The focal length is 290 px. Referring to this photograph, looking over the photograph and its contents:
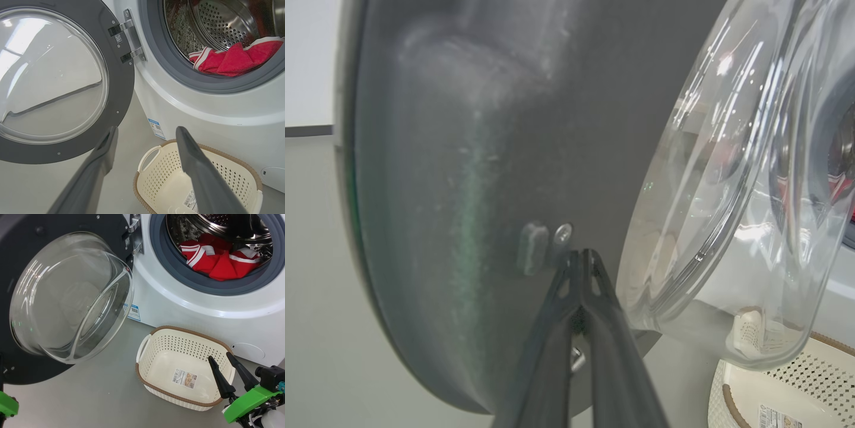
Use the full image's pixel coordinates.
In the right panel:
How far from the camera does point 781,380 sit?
526mm

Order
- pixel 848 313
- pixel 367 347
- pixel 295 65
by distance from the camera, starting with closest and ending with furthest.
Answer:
pixel 848 313 → pixel 367 347 → pixel 295 65

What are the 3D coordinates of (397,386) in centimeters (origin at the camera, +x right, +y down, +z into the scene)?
(-28.6, 28.7, 49.9)

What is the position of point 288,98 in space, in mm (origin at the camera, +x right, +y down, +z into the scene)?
(-944, -386, 982)

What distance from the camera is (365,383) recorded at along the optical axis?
0.501 metres

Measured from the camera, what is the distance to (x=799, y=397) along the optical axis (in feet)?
1.664

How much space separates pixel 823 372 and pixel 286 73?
160.6cm

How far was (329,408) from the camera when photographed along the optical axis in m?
0.466

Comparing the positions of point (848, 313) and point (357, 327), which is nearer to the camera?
point (848, 313)

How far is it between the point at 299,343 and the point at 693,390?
2.321 feet

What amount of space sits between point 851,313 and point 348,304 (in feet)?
3.021

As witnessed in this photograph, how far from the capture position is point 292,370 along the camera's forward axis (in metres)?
0.499

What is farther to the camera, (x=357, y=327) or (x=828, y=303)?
(x=357, y=327)

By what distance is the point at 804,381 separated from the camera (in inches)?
19.97

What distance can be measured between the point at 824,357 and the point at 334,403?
0.809 metres

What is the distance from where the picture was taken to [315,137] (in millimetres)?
1126

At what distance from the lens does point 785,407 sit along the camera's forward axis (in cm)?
49.4

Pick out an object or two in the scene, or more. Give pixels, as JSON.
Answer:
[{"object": "screw", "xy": [562, 232]}]
